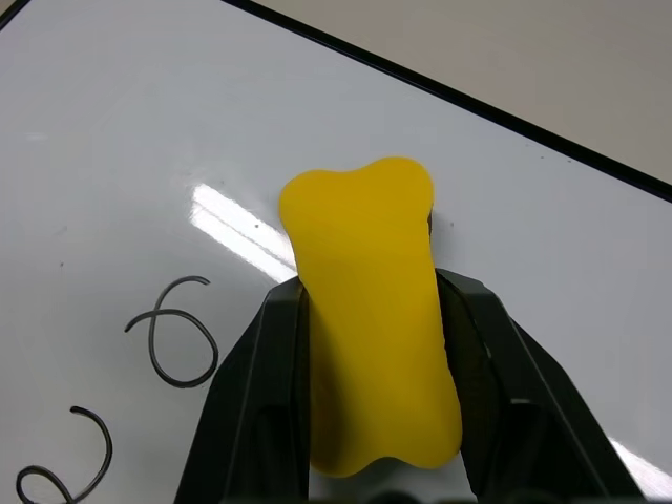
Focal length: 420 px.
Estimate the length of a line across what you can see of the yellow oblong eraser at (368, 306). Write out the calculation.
Actual size ≈ 6.3 cm
Edge pixels: (352, 171), (387, 456)
Apparent size = sqrt((387 - 352)^2 + (456 - 171)^2) = 287 px
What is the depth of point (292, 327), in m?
0.074
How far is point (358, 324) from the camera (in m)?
0.085
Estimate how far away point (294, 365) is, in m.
0.066
